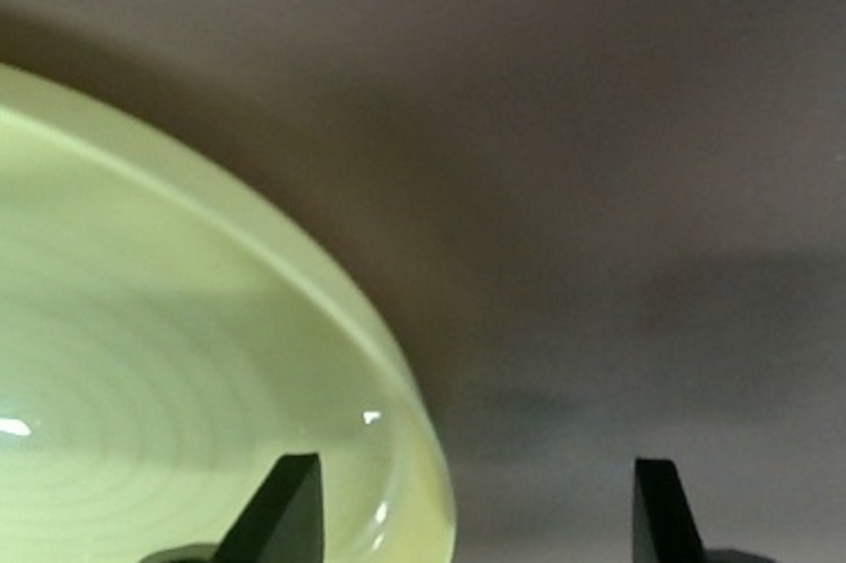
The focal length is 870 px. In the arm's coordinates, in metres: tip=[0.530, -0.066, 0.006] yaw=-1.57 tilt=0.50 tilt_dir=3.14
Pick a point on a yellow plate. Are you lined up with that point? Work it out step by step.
Yellow plate: pixel (77, 337)
Going straight down, the gripper lands at: (485, 445)
Error right in the image ≈ -0.070 m
Error up in the image ≈ 0.034 m
Image right, in the arm's axes = (cos(yaw), sin(yaw)) = (cos(-1.57), sin(-1.57)) = (0.001, -1.000)
Image up, in the arm's axes = (-sin(yaw), cos(yaw)) = (1.000, 0.001)
Move = error right × image right + error up × image up = -0.070 × (0.001, -1.000) + 0.034 × (1.000, 0.001) = (0.034, 0.070) m
Goal = tip + move = (0.530, -0.066) + (0.034, 0.070) = (0.564, 0.004) m
Length of the move = √(0.034² + 0.070²) = 0.078 m
Lined up (within 0.02 m)? 0.078 ≥ 0.02, so no
